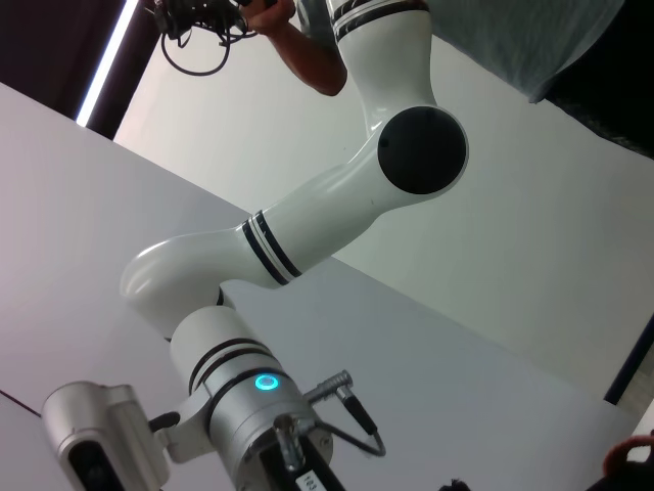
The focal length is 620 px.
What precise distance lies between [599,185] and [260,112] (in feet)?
3.446

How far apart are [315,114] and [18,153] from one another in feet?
3.625

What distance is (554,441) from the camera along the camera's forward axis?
2.924 feet

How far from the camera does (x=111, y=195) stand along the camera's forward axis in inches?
38.84

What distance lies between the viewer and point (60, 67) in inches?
108.90

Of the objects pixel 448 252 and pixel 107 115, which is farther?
pixel 107 115

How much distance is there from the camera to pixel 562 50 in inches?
30.49

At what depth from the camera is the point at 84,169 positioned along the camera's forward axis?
3.276ft

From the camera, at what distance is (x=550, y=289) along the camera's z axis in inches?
72.98

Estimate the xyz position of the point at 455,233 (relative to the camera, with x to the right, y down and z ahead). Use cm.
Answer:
(40.7, -4.3, 187.7)

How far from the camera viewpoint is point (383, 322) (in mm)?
930

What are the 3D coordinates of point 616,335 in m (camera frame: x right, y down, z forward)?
(0.870, 0.255, 1.847)

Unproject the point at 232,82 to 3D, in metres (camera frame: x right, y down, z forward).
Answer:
(-0.278, -0.527, 1.984)

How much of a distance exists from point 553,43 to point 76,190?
28.52 inches

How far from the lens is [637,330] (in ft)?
6.048

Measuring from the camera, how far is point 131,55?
2.742 m

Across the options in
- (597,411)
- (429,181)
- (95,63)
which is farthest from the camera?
(95,63)

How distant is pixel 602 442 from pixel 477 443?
174mm

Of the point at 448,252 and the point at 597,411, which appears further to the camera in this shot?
the point at 448,252

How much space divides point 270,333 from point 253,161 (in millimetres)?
1116

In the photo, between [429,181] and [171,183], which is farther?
[171,183]

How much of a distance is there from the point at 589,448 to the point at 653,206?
1190 millimetres

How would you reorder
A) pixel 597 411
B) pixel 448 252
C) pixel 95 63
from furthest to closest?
pixel 95 63 > pixel 448 252 > pixel 597 411
